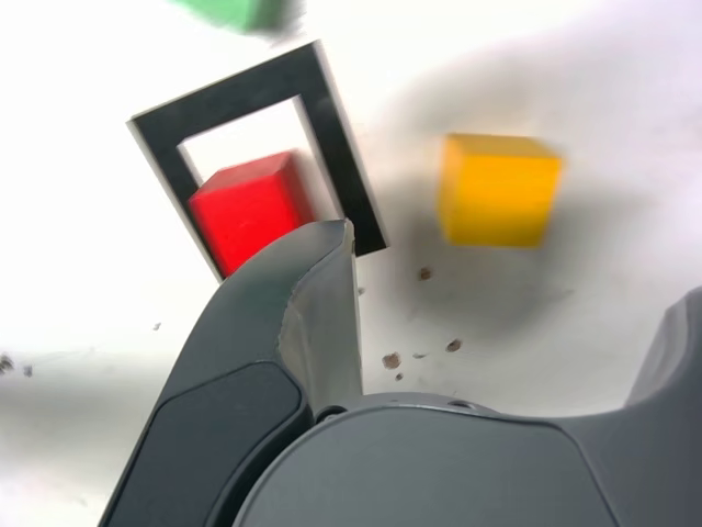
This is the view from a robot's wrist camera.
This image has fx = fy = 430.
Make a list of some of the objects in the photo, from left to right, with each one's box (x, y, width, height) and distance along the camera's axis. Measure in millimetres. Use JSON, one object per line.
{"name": "black square frame", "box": [128, 42, 258, 223], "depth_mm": 192}
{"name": "red cube", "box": [189, 152, 125, 125], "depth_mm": 181}
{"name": "yellow cube", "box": [438, 134, 124, 113], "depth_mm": 174}

